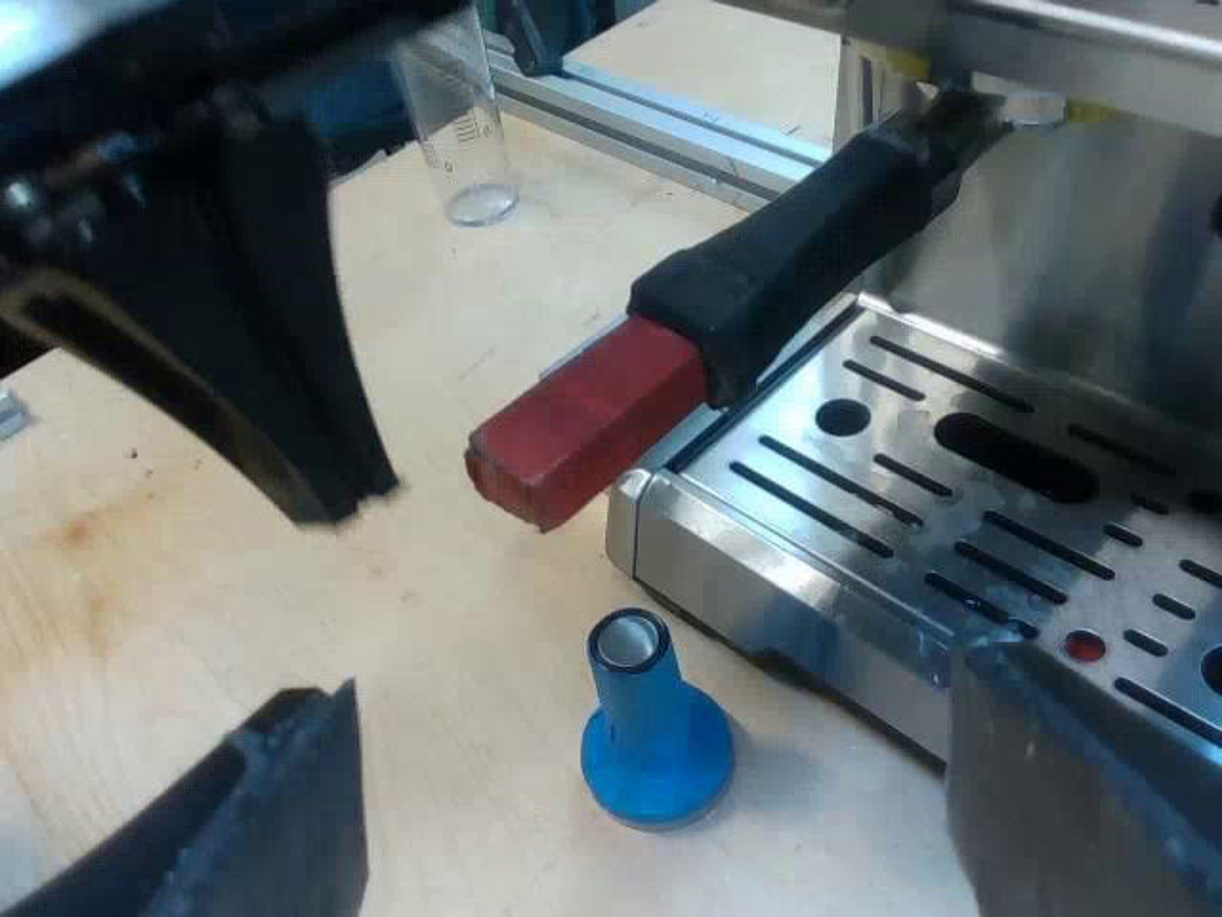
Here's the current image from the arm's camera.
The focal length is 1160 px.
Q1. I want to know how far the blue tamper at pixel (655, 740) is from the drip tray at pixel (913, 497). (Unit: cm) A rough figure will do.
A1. My estimate is 11 cm.

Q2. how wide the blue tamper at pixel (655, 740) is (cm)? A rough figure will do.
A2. Best guess: 4 cm.

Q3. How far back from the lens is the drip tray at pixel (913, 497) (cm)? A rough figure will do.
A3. The drip tray at pixel (913, 497) sits about 38 cm away.

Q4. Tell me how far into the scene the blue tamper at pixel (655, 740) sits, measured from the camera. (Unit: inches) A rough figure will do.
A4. Roughly 14 in.

